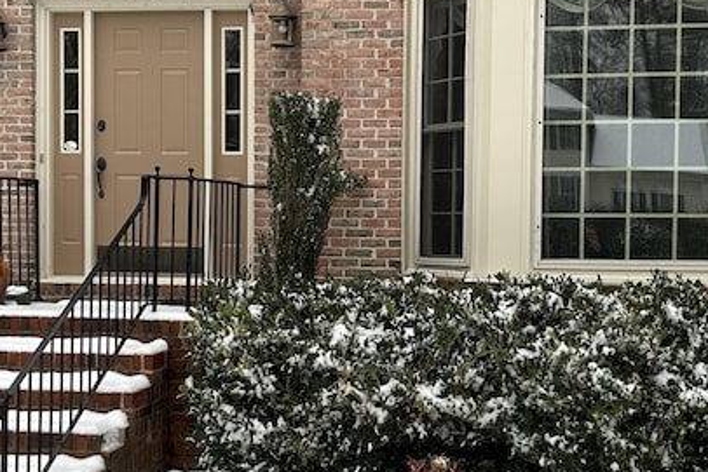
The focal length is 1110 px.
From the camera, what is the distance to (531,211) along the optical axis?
6752 millimetres

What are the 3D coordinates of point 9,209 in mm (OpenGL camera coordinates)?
(-2427, 184, -7750)

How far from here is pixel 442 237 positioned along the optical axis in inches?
286

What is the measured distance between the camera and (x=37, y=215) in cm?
805

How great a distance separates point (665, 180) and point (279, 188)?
2.32 meters

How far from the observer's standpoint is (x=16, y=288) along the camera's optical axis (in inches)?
287

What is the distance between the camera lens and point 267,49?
310 inches

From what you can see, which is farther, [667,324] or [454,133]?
[454,133]

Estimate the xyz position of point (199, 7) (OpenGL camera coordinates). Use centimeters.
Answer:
(-112, 166, -799)

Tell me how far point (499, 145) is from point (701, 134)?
46.7 inches

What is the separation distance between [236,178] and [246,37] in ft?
3.38

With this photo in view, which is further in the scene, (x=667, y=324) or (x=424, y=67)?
(x=424, y=67)

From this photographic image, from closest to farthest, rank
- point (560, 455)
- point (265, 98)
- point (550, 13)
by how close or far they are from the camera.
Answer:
point (560, 455)
point (550, 13)
point (265, 98)

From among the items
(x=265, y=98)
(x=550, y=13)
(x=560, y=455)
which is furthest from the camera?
(x=265, y=98)

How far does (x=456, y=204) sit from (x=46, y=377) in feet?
9.03

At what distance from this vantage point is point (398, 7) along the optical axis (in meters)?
7.34

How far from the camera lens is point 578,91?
6.70 meters

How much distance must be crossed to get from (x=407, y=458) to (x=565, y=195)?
210 cm

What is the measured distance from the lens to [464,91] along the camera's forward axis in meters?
7.00

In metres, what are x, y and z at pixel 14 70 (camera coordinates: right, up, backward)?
(-2.49, 1.22, -8.05)

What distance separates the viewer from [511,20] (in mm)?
6687

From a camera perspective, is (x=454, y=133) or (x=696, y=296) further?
(x=454, y=133)

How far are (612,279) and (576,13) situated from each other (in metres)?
1.63
